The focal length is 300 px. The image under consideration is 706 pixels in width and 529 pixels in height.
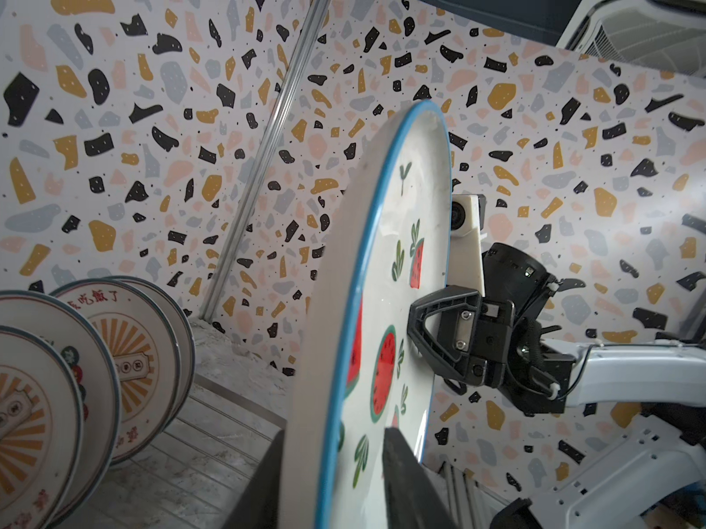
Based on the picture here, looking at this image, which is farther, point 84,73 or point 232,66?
point 232,66

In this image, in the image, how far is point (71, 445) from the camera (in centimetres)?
22.4

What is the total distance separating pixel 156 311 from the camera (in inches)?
13.20

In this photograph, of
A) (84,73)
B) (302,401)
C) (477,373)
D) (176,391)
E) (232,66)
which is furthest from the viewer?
(232,66)

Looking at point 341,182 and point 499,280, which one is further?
point 341,182

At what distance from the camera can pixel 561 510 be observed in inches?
14.47

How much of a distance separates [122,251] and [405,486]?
2.220 feet

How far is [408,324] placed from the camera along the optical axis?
0.185 meters

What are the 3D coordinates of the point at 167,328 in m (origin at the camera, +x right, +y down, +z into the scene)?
(-0.220, 0.072, 0.337)

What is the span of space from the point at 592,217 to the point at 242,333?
91.0cm

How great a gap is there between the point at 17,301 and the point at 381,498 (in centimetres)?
33.9

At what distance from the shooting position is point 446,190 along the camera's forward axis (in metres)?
0.194

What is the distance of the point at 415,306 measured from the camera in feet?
0.612

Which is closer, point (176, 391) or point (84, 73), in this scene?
point (176, 391)

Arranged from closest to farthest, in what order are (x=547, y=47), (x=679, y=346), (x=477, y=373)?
(x=477, y=373) → (x=679, y=346) → (x=547, y=47)

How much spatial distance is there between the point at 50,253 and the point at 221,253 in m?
0.395

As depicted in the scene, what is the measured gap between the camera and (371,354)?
11.9cm

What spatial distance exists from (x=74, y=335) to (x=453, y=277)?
0.337 meters

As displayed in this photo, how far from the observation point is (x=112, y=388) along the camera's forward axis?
249mm

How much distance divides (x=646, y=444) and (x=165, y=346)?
0.585 metres

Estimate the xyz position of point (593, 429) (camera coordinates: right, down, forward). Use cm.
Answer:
(53.0, 34.2, 67.0)

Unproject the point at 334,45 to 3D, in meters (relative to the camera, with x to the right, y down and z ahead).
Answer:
(-0.050, -0.535, 0.805)

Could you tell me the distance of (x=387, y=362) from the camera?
0.472 feet
